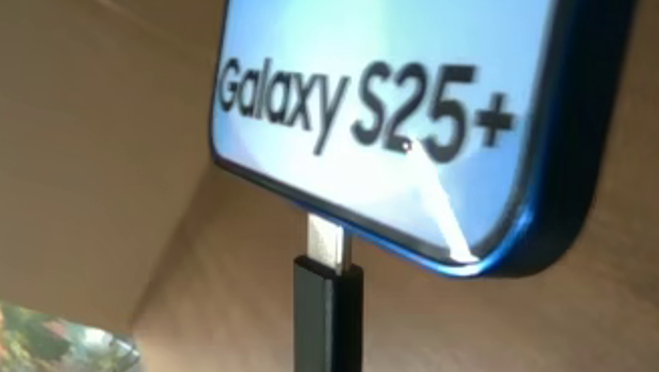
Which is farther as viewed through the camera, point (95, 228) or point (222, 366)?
point (95, 228)

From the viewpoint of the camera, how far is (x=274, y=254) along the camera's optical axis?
664mm

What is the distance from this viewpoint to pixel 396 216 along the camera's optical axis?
0.067m

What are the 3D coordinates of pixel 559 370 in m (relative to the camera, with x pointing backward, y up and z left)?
(-0.355, -0.101, -0.126)

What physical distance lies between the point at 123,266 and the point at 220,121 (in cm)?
85.2

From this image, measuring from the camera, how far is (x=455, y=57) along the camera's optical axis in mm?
62

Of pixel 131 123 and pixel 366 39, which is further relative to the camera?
pixel 131 123

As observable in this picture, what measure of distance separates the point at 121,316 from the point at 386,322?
0.566 m

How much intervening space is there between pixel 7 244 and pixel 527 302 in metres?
0.697

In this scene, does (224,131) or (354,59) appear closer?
(354,59)

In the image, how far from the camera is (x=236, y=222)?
0.766 metres

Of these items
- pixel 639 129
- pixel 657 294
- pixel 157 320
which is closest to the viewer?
pixel 657 294

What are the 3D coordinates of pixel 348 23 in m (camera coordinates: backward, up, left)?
(-0.079, 0.020, -0.002)

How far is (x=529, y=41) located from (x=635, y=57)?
1.259ft

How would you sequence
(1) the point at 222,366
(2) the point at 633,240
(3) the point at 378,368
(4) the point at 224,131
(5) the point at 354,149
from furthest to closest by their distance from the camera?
(1) the point at 222,366 > (3) the point at 378,368 > (2) the point at 633,240 > (4) the point at 224,131 > (5) the point at 354,149

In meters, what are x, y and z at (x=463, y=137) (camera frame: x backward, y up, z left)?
(-0.060, 0.004, -0.012)

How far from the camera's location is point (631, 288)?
33.9cm

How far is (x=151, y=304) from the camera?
0.887m

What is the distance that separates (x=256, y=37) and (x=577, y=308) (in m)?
0.313

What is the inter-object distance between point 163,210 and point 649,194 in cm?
69.2

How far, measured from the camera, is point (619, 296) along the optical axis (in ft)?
1.124

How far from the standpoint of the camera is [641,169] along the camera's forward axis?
0.361 metres

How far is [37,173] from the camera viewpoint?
32.64 inches
